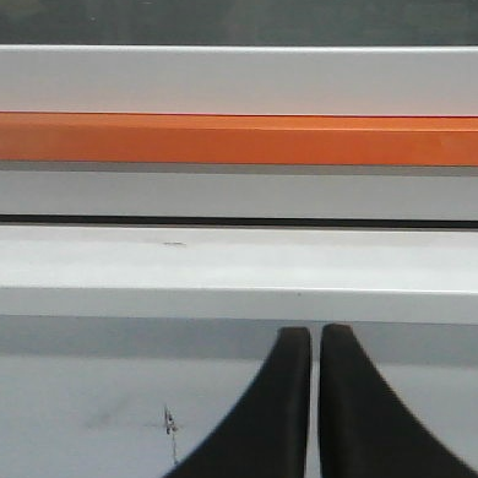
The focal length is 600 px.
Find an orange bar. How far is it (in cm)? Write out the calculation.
Location: (240, 139)
Endpoints: (246, 115), (246, 163)
Span in pixels = 163 − 115 = 48 px
Physical span ≈ 2.8 cm
Depth = focal length × physical span / span in pixels = 600 × 2.8 / 48 = 35.0 cm
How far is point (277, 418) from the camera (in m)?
0.084
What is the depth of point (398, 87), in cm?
34.9
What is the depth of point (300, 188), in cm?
37.2
